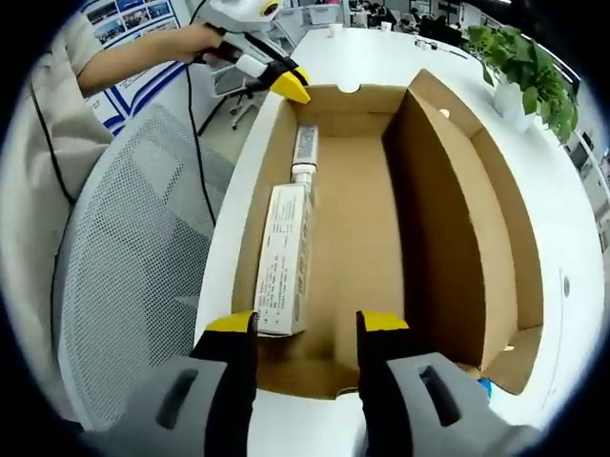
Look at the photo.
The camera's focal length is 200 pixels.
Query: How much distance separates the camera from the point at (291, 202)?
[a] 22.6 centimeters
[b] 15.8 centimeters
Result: [b]
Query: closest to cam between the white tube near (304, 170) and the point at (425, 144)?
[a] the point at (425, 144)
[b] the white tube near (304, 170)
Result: [a]
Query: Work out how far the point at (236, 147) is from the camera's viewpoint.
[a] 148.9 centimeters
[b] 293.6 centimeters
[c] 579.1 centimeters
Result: [a]
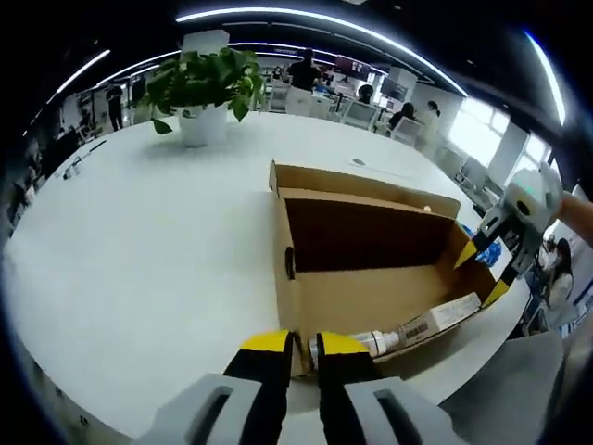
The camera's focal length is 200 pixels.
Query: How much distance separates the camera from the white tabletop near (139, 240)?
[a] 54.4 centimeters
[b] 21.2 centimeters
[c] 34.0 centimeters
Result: [b]
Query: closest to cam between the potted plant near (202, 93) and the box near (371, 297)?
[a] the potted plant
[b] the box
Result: [b]
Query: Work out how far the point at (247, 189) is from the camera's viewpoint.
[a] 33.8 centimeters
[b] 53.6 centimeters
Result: [a]
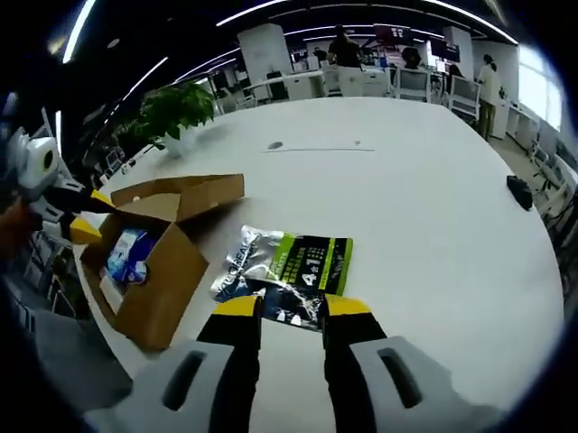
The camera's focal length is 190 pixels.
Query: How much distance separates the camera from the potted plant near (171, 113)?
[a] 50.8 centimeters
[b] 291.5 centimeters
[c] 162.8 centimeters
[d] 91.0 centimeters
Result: [a]
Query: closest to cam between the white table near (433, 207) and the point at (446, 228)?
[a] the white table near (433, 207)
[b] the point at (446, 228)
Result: [b]
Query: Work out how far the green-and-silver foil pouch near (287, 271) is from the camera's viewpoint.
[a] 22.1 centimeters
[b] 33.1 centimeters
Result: [a]
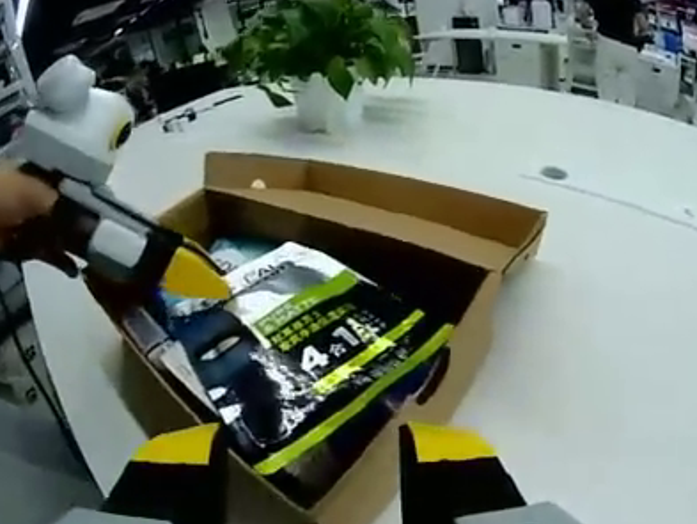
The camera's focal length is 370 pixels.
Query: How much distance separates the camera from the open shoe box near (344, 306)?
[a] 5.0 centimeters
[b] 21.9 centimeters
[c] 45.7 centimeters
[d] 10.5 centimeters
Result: [b]
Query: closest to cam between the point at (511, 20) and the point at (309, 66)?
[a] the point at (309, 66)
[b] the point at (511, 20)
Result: [a]
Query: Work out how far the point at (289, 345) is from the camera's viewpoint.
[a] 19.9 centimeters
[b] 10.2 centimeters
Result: [a]
